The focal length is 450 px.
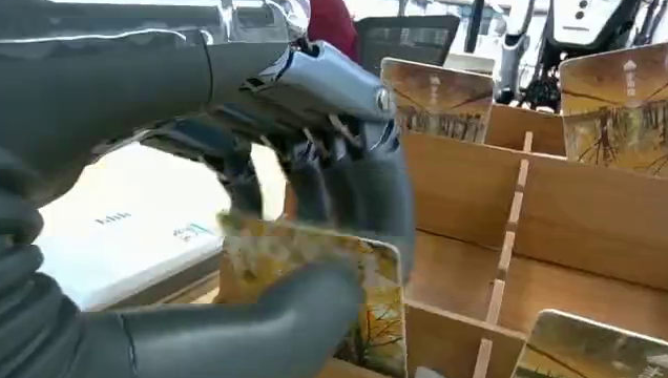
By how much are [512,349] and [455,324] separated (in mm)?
18

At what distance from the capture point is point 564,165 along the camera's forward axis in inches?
7.84

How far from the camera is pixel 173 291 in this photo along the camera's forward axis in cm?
27.7

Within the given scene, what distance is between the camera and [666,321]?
0.181 m

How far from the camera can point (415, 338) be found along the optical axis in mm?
142

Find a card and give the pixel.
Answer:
(383, 313)

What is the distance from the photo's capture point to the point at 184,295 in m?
0.285

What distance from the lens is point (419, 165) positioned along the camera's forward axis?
0.228 metres

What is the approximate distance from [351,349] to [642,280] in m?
0.155

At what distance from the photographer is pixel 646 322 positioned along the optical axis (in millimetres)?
181

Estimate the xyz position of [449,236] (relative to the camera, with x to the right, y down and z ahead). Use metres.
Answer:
(0.061, 0.026, 0.236)

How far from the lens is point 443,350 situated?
0.457 ft

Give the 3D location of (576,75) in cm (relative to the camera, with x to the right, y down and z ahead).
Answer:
(10.5, -4.9, 19.0)

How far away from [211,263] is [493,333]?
21.4 centimetres
